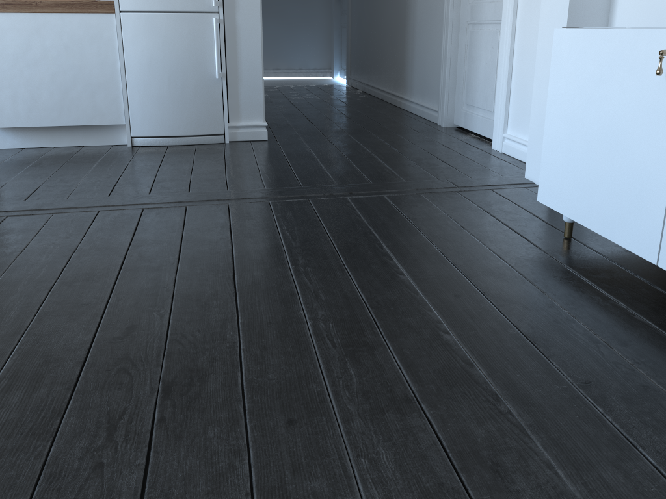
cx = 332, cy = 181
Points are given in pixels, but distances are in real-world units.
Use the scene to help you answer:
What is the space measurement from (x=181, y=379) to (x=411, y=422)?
495mm

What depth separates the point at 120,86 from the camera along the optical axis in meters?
3.50

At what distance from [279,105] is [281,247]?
366 centimetres

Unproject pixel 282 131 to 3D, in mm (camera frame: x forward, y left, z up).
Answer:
(4140, 364, 360)

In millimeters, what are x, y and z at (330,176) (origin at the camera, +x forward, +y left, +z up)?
(2904, 15, 25)

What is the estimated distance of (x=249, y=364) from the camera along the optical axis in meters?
1.29

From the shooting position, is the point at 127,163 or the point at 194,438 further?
the point at 127,163

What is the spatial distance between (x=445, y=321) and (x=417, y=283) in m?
0.23

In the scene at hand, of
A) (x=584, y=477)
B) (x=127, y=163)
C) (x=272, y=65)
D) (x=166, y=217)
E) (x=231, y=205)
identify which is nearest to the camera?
(x=584, y=477)

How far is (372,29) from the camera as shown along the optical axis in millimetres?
6219

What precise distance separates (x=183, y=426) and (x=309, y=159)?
2.27m

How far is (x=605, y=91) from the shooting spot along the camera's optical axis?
5.57 ft

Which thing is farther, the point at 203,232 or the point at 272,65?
the point at 272,65

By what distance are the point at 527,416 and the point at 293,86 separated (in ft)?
21.2

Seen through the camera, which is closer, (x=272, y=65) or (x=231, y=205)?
(x=231, y=205)

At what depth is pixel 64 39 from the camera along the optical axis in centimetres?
337

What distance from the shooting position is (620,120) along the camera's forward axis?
1.64m

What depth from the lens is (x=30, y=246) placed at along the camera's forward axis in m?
1.97

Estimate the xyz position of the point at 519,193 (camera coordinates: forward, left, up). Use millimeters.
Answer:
(2605, -848, -58)

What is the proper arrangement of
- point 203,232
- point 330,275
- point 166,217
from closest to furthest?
point 330,275
point 203,232
point 166,217

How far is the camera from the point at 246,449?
103cm

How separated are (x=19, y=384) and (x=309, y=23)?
7684 mm

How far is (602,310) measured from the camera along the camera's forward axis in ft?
5.04
